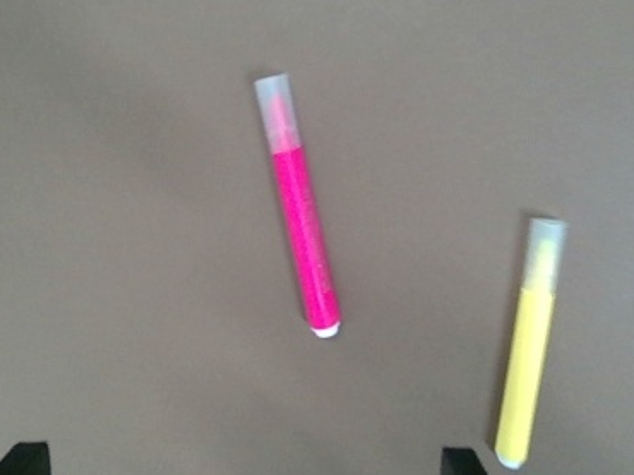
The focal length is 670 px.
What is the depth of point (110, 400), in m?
0.37
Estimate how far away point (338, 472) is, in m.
0.36
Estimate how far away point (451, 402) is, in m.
0.35
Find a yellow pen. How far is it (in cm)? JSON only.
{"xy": [549, 232], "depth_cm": 31.6}
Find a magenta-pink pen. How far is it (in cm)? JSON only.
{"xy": [275, 91], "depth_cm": 31.4}
